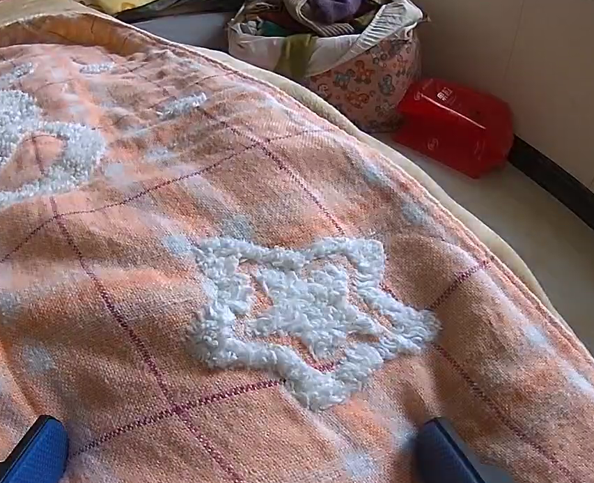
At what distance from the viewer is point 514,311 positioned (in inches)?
4.18

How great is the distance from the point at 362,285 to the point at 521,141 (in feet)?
4.496

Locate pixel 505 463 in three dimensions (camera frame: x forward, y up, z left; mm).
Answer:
(83, -50, -52)

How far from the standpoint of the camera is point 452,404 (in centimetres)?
9.6

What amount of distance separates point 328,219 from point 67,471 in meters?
0.099

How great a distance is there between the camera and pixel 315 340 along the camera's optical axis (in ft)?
0.338

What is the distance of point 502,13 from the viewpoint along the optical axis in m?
1.075

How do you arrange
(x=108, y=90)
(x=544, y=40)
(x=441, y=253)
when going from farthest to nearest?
(x=544, y=40) → (x=108, y=90) → (x=441, y=253)

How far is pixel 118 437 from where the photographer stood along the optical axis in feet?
0.264

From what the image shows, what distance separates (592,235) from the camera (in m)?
1.095

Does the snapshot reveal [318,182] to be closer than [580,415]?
No

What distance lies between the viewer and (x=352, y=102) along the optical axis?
1161mm

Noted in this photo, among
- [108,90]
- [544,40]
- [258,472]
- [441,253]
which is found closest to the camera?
[258,472]

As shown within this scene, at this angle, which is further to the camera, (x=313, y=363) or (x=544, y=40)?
(x=544, y=40)

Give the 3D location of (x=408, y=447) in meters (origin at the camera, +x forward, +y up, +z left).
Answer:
(0.090, -0.047, -0.028)

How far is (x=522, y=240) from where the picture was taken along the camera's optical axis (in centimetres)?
102.5

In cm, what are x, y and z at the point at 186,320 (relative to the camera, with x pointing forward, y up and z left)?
(10.1, -1.9, 2.7)

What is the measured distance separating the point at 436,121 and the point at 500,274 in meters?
1.198

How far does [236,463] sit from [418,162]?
1213 millimetres

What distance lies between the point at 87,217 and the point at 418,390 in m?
0.111

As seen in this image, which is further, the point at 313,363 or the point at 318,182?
the point at 318,182

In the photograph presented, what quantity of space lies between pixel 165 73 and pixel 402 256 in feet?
0.594

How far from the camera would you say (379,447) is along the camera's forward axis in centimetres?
8.9
